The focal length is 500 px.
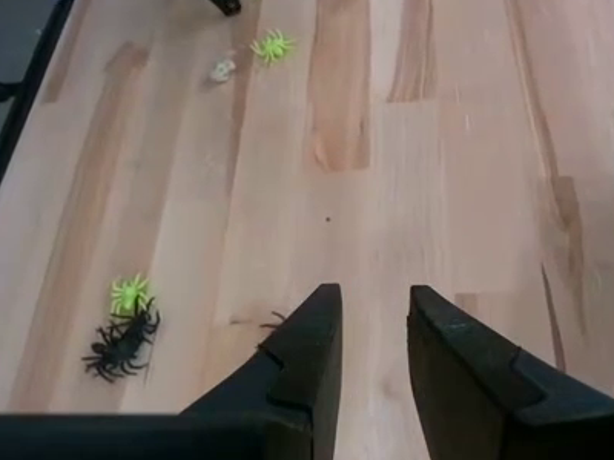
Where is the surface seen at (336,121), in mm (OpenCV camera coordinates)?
(20, -69, 318)

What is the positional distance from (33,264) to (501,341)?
12.92 inches

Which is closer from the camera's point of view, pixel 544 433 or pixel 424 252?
pixel 544 433

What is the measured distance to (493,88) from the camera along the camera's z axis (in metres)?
0.298

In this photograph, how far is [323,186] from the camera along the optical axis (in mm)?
299

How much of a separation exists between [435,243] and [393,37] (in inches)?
6.24

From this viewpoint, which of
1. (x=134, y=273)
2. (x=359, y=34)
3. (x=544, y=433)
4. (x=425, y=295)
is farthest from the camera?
(x=359, y=34)

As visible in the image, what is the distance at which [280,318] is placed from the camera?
0.268 m

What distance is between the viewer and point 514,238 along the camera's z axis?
252 millimetres

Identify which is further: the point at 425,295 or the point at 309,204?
the point at 309,204

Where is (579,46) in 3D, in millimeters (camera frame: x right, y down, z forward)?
(168, -113, 294)

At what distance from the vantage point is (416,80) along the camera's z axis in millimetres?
316

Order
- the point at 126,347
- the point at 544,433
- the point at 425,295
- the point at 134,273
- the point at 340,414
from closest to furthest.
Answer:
the point at 544,433 < the point at 425,295 < the point at 340,414 < the point at 126,347 < the point at 134,273

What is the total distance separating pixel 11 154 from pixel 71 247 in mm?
115

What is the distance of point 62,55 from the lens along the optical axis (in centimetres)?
42.9

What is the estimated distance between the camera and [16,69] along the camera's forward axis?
1.887m

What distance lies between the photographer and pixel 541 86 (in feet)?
0.948

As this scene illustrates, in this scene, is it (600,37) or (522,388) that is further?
(600,37)

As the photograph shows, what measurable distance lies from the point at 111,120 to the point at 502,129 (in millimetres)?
275

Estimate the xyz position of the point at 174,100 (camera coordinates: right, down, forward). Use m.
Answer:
(-0.095, -0.094, 0.368)

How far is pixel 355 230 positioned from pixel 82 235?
0.592ft

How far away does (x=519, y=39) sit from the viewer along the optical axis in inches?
12.17
